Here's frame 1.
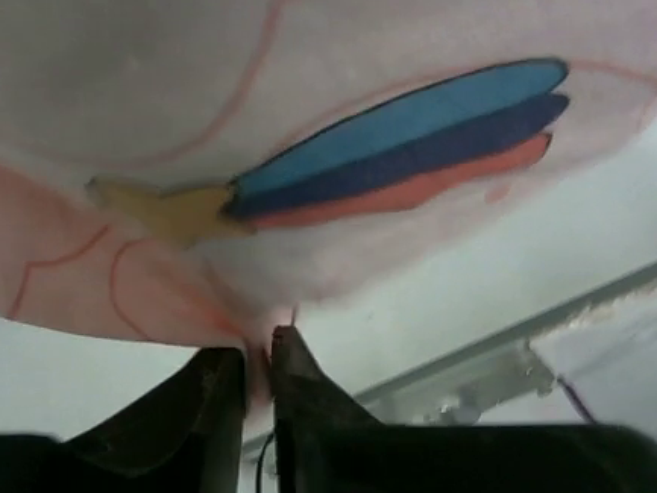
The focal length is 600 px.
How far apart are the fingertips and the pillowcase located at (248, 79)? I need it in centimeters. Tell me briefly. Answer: Close to 6.1 cm.
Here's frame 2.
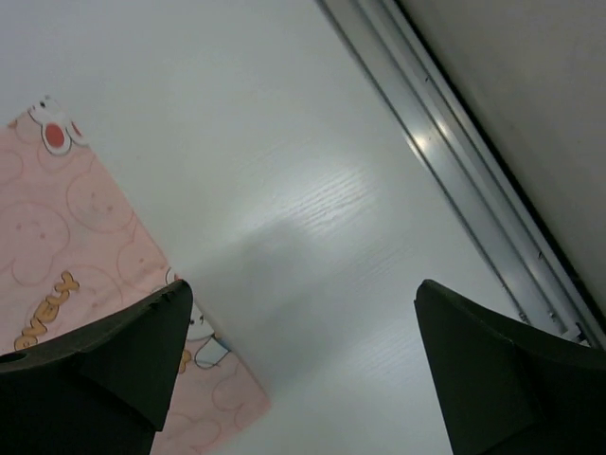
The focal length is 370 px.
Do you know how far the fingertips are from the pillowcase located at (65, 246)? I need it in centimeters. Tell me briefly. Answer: Distance is 29.1 cm.
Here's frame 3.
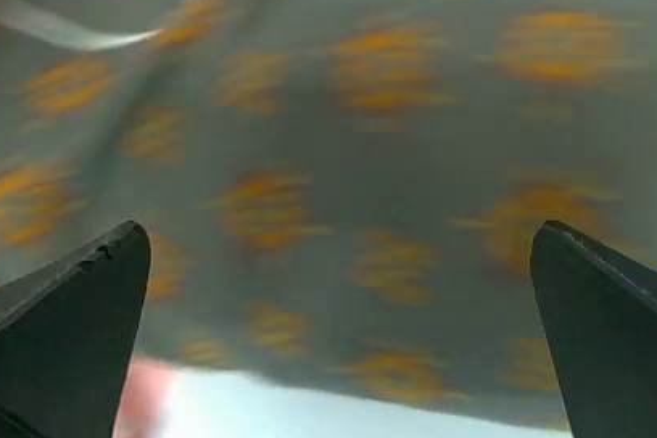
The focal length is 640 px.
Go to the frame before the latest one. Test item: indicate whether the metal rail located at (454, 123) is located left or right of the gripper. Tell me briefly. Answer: Going by the photo, right.
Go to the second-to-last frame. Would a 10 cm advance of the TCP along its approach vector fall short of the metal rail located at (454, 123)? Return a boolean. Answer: True
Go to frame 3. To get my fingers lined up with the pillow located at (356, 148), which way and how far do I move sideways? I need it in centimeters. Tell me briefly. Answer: 0.5 cm to the right.
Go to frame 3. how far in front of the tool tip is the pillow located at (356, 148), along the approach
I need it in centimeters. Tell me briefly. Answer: It's 5.6 cm.
